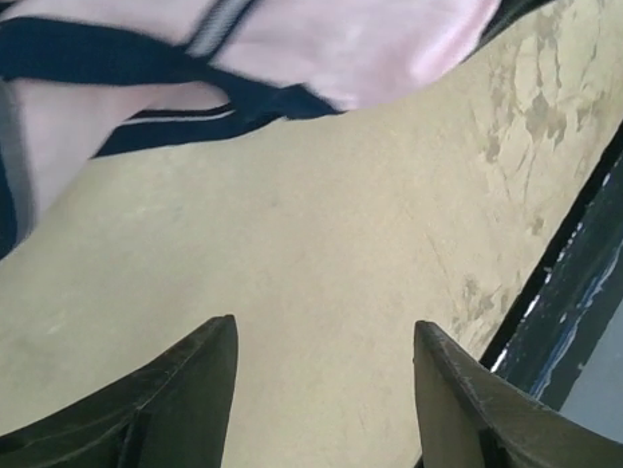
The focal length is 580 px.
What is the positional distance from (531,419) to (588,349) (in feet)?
1.416

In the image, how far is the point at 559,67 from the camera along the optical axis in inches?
13.91

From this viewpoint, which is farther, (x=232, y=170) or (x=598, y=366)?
(x=598, y=366)

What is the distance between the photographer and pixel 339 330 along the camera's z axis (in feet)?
0.976

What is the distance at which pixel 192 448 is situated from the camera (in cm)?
10.7

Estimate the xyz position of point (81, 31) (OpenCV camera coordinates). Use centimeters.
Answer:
(-5.4, -4.8, 14.1)

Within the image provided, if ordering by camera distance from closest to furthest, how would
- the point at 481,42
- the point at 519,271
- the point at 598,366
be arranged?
the point at 481,42, the point at 519,271, the point at 598,366

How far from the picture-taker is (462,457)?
3.29 inches

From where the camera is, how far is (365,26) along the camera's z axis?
15.9cm

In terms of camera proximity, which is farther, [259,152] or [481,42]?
[259,152]

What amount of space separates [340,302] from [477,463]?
21.9 cm

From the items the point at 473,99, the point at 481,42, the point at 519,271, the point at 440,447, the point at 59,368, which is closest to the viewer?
the point at 440,447

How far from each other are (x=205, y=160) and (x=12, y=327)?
90mm

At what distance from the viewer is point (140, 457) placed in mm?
81

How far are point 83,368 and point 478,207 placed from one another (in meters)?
0.229

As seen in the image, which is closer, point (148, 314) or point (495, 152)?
point (148, 314)

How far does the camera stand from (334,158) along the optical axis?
26.7cm

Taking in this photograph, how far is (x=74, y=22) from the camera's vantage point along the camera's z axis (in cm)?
14.0

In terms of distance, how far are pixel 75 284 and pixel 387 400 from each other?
19.3 centimetres

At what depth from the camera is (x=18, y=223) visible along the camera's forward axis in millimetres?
180

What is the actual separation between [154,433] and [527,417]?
55 mm

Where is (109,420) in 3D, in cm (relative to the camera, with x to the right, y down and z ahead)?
(-2.9, 2.7, 8.4)

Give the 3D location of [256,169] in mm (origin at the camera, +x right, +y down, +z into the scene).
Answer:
(-22, -27, 245)
